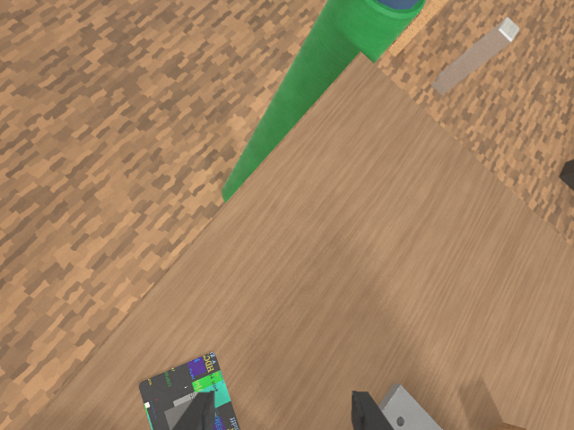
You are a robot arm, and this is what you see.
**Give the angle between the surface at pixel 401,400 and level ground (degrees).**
0

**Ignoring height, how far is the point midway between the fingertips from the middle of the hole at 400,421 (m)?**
0.146

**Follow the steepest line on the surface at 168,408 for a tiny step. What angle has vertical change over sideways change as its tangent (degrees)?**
0

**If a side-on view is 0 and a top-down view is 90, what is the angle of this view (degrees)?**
67

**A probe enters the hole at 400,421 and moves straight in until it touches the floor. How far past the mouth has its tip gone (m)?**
0.004

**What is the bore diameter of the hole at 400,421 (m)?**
0.007

